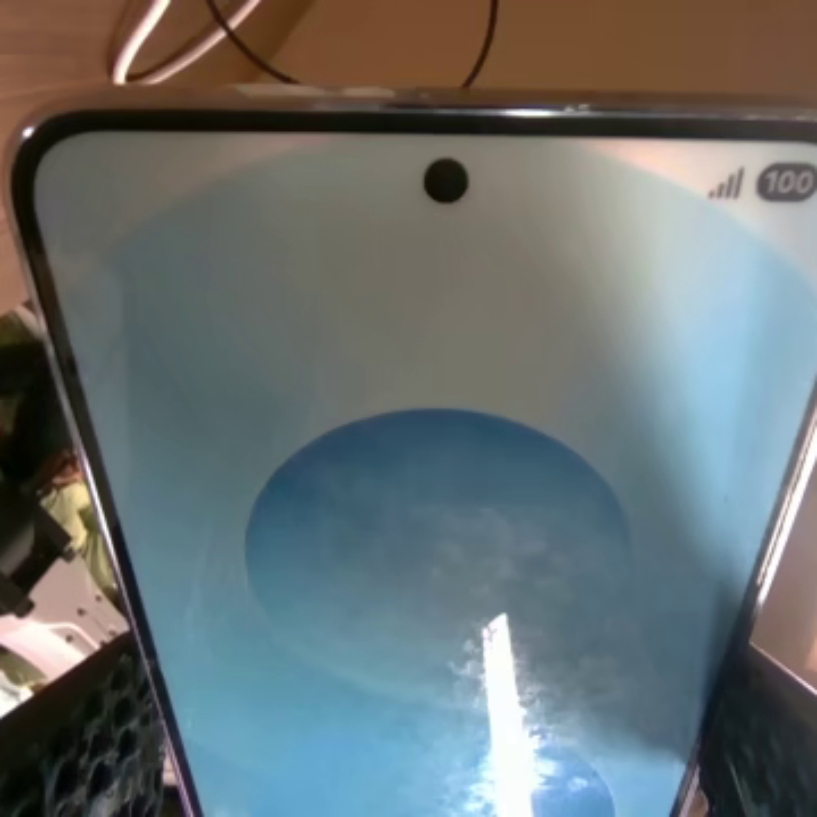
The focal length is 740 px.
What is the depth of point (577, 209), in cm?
5.9
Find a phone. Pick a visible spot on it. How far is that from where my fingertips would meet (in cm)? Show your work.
Where the fingertips would meet: at (427, 671), depth ≈ 9.5 cm
Phone: at (450, 325), depth ≈ 6.3 cm
Ahead = object depth − fingertip depth = 6.3 − 9.5 = -3.2 cm
Right of the fingertips ≈ 0.2 cm
Down from the fingertips ≈ -4.1 cm
Straight-line distance = √(ahead² + right² + down²) = √((-3.2)² + 0.2² + (-4.1)²) = 5.2 cm
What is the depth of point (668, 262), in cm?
6.1
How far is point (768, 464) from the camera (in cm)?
6.9
